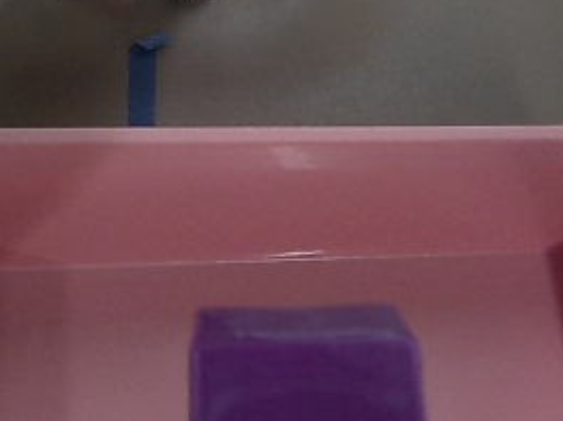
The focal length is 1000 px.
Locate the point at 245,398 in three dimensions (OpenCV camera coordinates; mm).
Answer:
(-5, 24, 129)

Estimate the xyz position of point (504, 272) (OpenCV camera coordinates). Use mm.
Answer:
(82, 23, 377)

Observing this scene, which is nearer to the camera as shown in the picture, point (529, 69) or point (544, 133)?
point (544, 133)

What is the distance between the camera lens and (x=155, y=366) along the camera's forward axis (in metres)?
0.334

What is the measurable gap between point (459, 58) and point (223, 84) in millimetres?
100

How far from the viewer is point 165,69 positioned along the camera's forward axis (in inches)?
14.53

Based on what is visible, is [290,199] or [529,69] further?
[529,69]

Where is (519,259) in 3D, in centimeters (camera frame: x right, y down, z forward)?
(8.9, 1.8, 38.1)

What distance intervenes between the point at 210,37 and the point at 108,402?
0.463ft

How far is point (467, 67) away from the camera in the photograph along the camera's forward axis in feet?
1.324

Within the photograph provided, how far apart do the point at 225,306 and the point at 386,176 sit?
84 millimetres

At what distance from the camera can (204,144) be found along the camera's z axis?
0.255 meters

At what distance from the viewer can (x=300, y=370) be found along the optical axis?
129 millimetres

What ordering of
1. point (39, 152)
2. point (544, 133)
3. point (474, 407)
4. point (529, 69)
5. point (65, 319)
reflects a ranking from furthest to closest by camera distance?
point (529, 69) → point (474, 407) → point (65, 319) → point (544, 133) → point (39, 152)

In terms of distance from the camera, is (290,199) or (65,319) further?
(65,319)

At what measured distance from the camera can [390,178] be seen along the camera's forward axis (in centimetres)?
29.5

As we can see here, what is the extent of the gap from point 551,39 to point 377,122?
0.298ft

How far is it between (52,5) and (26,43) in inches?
0.73

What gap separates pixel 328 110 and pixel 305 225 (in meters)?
0.072

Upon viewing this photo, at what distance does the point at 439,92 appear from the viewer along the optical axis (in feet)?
1.302

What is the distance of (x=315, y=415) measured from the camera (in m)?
0.129

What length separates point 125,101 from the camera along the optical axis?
0.362 metres

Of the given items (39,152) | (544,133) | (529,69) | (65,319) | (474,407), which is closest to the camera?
(39,152)
